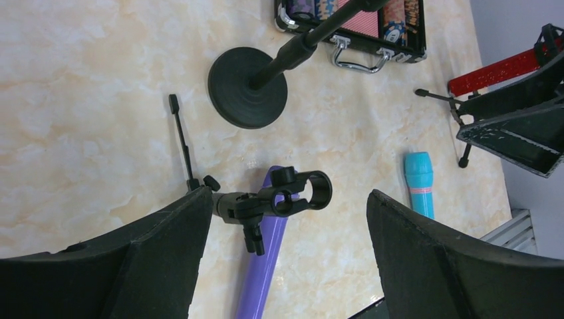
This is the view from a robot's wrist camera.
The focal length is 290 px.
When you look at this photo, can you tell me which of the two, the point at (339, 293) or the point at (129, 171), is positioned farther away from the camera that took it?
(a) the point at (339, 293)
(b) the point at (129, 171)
a
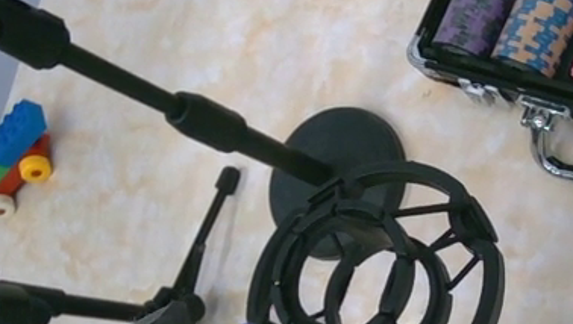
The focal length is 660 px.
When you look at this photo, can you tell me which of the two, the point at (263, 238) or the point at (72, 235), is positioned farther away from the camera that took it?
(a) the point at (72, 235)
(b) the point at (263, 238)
a
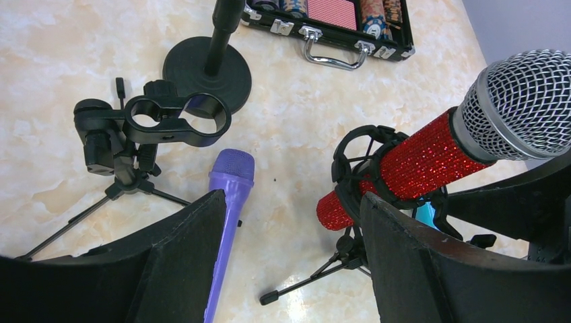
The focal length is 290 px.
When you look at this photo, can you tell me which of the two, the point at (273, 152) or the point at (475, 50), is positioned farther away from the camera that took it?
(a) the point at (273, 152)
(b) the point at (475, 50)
b
